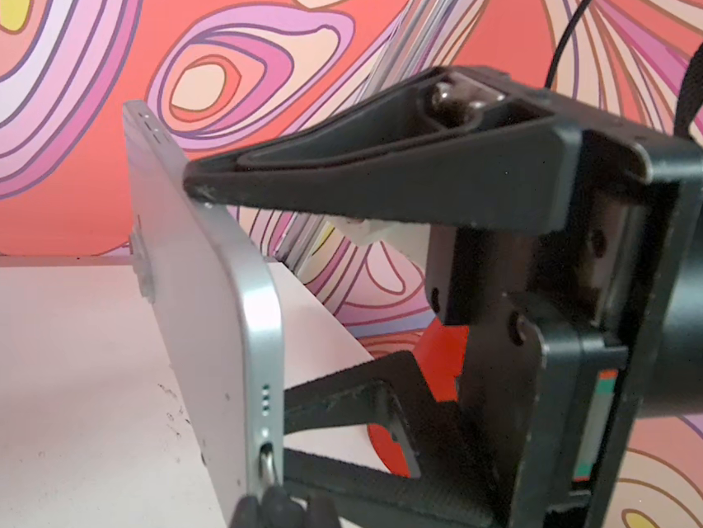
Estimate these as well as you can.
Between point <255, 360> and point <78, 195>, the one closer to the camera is point <255, 360>.
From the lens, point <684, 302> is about 138 mm away.
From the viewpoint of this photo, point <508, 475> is 145 mm away.
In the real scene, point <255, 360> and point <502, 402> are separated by 76 mm, point to point.
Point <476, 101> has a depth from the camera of 139 mm.
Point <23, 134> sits 428 mm from the camera.
